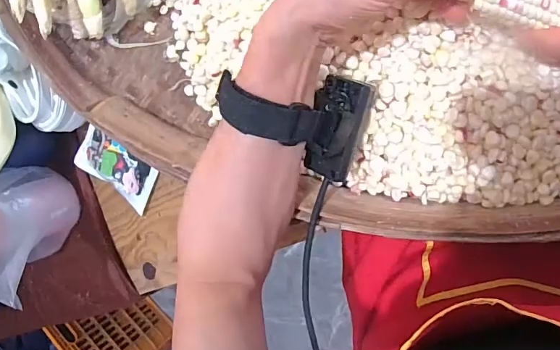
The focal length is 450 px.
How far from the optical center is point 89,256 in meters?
0.530

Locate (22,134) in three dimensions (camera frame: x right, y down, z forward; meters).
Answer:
(-0.329, -0.048, 0.490)

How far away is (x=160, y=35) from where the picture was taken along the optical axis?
0.402 meters

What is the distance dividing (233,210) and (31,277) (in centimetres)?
50.4

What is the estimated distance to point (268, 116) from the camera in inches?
10.23

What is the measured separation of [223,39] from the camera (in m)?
0.360

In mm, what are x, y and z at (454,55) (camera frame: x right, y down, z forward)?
(118, -83, 279)

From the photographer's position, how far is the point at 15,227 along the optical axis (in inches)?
15.69

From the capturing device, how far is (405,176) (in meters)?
0.321

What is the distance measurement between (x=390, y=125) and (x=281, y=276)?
2.960 ft

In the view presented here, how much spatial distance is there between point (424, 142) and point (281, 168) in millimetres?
106

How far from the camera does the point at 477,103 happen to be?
0.913ft

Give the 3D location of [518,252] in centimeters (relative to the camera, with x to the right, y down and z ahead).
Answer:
(21.7, 7.3, 36.3)

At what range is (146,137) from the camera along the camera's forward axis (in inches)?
14.29

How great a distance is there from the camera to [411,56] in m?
0.292
